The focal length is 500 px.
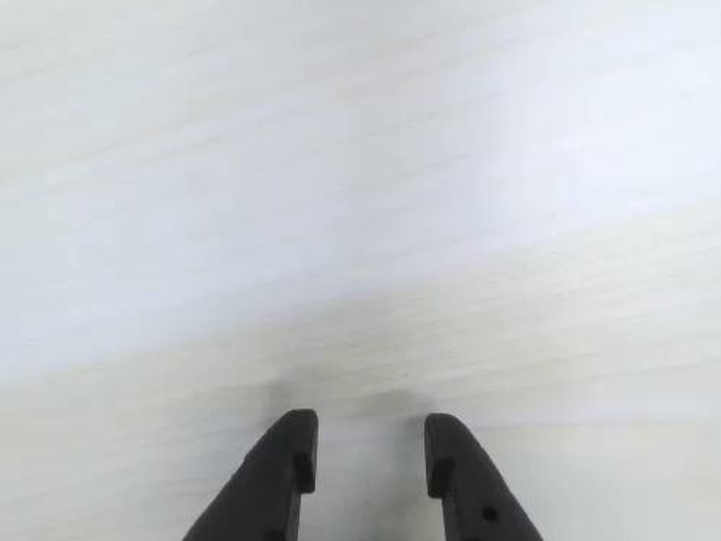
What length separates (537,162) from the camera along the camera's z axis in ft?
0.425

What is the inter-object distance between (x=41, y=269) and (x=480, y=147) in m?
0.126

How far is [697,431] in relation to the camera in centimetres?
12.7

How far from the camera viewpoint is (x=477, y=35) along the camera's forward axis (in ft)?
0.430

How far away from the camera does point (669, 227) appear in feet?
0.418

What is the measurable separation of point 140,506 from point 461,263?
0.111 meters

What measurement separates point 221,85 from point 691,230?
12.4cm

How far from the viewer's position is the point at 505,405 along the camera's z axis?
0.428 feet

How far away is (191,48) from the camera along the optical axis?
135 mm

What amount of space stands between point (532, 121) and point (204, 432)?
11.9 centimetres

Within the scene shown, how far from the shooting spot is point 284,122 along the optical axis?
0.438 feet

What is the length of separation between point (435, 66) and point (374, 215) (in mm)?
41

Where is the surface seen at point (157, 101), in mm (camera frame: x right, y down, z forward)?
(-56, -47, 137)

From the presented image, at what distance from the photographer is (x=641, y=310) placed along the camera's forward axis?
0.128 meters

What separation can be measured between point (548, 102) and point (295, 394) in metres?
0.099

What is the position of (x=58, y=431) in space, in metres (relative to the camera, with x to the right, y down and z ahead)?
(-0.086, 0.046, 0.139)

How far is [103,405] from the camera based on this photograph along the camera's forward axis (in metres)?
0.138

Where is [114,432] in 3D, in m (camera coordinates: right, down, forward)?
(-0.069, 0.046, 0.138)
